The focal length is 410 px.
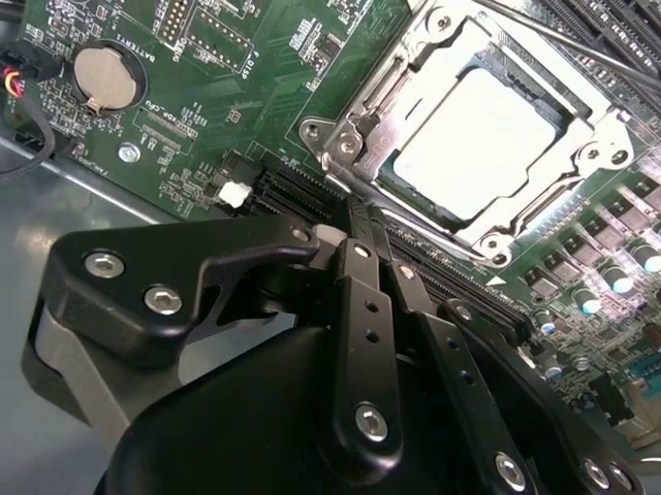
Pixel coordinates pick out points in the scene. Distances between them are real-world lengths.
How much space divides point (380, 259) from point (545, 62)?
0.265 feet

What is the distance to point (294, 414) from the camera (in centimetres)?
6.7

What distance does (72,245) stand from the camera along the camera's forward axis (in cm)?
7.1

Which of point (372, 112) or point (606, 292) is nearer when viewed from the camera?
point (372, 112)

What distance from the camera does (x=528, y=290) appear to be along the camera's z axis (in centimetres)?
18.1

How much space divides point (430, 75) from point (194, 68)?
0.251ft

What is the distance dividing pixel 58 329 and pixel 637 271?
0.205 m

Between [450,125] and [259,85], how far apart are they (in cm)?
6.5

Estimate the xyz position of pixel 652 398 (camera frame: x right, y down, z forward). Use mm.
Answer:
(159, 75, 199)

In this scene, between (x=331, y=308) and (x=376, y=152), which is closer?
(x=331, y=308)

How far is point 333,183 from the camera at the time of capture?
15.4 cm

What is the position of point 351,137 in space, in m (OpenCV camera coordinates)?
(0.008, -0.037, 0.139)

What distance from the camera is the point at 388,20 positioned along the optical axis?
0.407 feet

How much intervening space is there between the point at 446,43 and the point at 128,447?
4.96 inches

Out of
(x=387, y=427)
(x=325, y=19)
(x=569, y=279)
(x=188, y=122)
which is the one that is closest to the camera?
(x=387, y=427)

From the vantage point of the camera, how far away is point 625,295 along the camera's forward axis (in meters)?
0.179

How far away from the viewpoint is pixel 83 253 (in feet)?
0.230

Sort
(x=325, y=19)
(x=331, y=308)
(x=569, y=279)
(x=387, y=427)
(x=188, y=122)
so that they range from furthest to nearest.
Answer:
(x=569, y=279) > (x=188, y=122) > (x=325, y=19) > (x=331, y=308) > (x=387, y=427)

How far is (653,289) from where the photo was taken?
17.6 centimetres

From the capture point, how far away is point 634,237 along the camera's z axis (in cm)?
16.2

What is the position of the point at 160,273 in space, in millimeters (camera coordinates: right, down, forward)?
(-31, 5, 75)
